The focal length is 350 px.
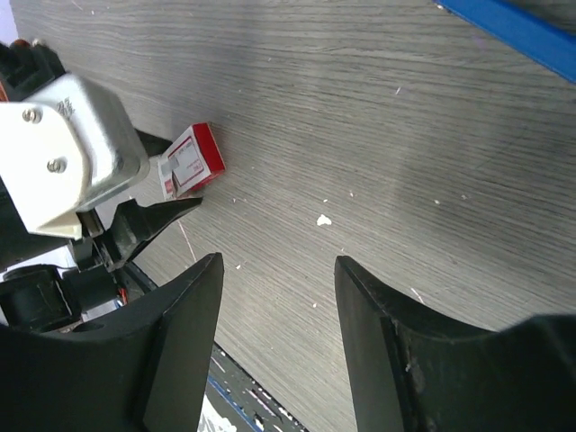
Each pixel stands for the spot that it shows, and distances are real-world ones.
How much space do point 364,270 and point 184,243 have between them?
0.830 feet

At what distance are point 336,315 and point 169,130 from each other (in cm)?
20.1

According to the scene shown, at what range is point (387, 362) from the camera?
0.074m

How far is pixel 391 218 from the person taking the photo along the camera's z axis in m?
0.173

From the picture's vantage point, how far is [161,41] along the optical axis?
0.266 meters

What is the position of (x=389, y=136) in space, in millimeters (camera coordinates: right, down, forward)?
(48, -38, 161)

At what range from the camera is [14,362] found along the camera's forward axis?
0.039 meters

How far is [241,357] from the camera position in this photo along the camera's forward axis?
1.088 ft

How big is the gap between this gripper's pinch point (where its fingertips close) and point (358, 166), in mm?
66

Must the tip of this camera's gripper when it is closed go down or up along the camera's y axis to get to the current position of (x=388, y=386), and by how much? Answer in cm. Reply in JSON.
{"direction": "down", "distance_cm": 1.7}

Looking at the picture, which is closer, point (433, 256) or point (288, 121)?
point (433, 256)

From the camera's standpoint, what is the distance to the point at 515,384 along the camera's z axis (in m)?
0.039

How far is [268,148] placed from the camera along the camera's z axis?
21.9 centimetres

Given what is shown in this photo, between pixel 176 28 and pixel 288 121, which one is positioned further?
pixel 176 28

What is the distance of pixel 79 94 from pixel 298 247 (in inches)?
5.76

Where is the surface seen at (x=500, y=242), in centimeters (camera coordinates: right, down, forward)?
(8.8, 0.9, 14.1)

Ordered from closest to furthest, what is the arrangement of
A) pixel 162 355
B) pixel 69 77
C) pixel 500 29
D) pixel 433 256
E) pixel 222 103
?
pixel 162 355 < pixel 500 29 < pixel 69 77 < pixel 433 256 < pixel 222 103

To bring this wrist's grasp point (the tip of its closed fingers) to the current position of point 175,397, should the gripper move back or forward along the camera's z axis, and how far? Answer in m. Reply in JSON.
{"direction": "back", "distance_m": 0.065}

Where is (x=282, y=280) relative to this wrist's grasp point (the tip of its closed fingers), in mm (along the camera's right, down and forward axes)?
(1, 25, 101)

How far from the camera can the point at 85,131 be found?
125mm

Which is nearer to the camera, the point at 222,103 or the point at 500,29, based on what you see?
the point at 500,29

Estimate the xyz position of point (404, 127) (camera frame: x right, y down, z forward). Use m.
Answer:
(0.053, -0.041, 0.155)

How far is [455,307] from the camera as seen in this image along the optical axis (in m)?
0.164

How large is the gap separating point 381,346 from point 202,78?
0.223 m

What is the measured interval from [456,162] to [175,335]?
0.410 feet

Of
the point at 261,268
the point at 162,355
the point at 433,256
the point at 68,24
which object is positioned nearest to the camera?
the point at 162,355

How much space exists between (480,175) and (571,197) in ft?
0.098
